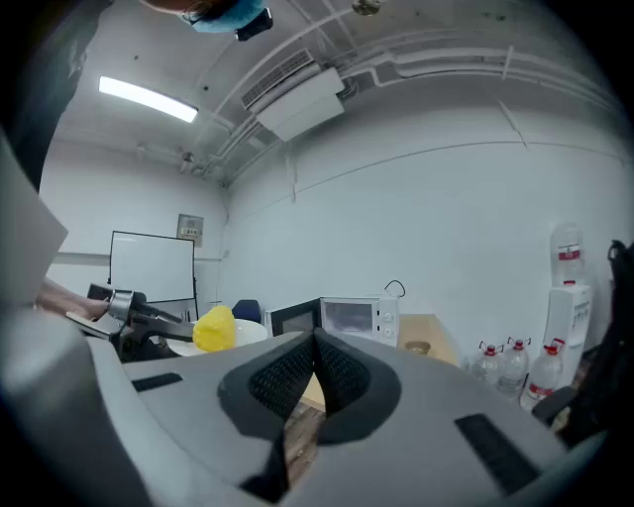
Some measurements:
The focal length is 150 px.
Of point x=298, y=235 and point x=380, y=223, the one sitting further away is point x=298, y=235.
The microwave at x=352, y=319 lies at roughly 0.77m from the camera.
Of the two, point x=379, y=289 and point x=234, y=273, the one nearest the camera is point x=379, y=289.
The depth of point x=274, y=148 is 1.90m.
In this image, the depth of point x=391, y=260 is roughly 1.05m.
